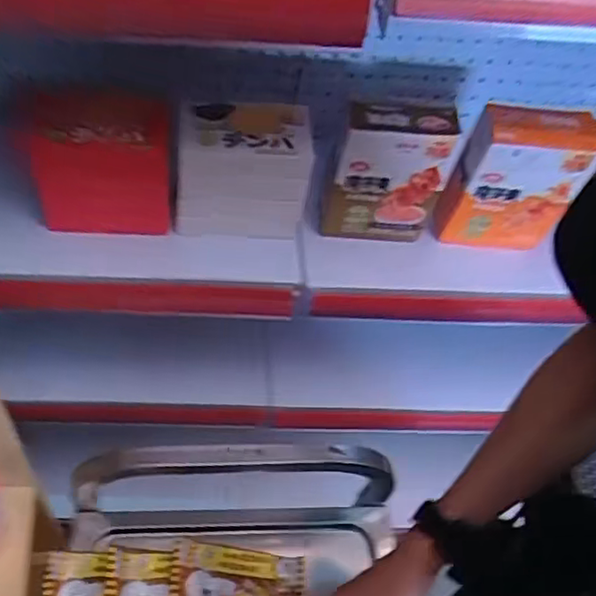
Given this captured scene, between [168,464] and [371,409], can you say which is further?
[371,409]

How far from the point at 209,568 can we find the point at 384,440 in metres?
0.445

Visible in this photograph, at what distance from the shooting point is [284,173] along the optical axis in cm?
72.5

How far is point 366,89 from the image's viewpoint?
35.70 inches

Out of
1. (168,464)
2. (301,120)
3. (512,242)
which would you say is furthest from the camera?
(512,242)

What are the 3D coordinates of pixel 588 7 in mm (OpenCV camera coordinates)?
(203, -198, 548)

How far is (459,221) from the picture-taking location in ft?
2.637

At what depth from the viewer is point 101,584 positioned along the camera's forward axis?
0.638 m

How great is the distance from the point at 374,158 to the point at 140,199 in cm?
25.8

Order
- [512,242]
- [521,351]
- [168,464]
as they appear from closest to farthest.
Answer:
[168,464] < [512,242] < [521,351]

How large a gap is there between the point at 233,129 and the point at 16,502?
51.6cm

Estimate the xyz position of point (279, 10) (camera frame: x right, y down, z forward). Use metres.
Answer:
(-0.020, -0.198, 0.510)

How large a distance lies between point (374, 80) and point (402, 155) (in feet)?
0.647

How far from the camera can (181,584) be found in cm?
62.3

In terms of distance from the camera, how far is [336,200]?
0.770 meters

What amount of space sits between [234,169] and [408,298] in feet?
0.814

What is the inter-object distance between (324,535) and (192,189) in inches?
17.24

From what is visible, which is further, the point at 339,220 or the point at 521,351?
the point at 521,351

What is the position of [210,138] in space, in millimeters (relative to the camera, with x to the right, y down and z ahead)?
(-99, -160, 710)

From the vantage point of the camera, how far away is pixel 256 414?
0.982 meters

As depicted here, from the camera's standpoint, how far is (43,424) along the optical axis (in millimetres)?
933

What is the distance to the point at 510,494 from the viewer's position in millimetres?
490
